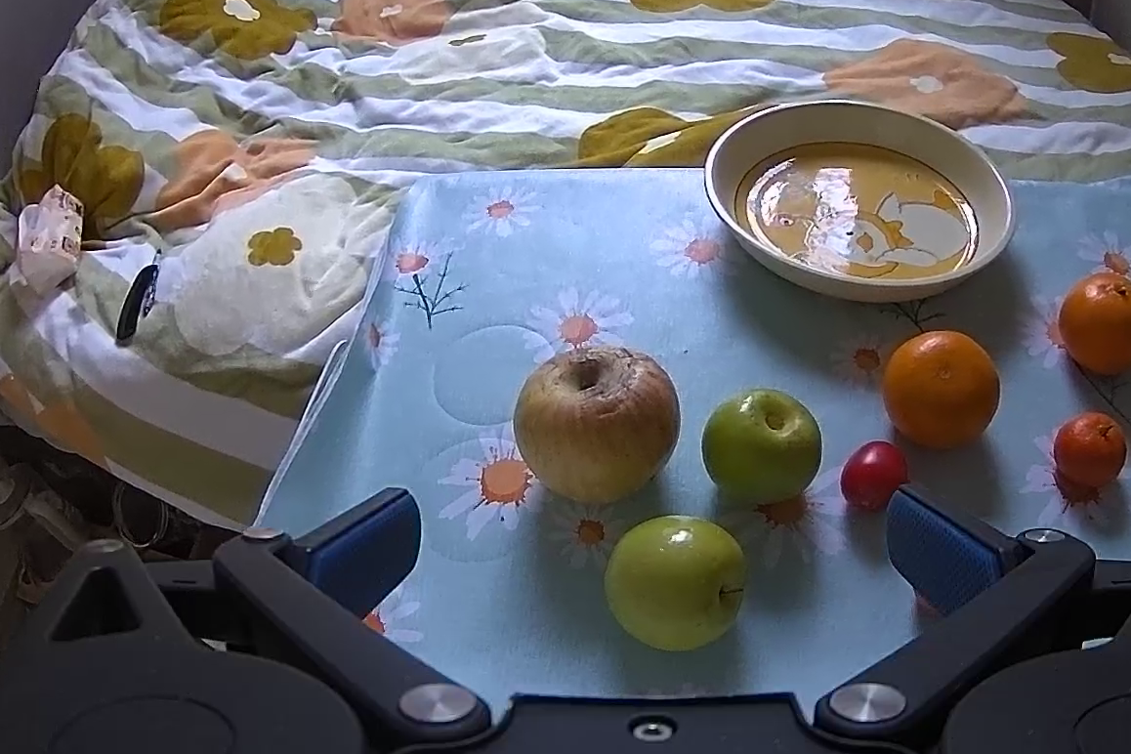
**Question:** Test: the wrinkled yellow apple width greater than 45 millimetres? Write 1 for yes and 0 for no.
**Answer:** 1

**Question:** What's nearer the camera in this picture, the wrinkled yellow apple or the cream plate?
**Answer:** The wrinkled yellow apple

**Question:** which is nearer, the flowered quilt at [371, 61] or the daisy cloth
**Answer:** The daisy cloth

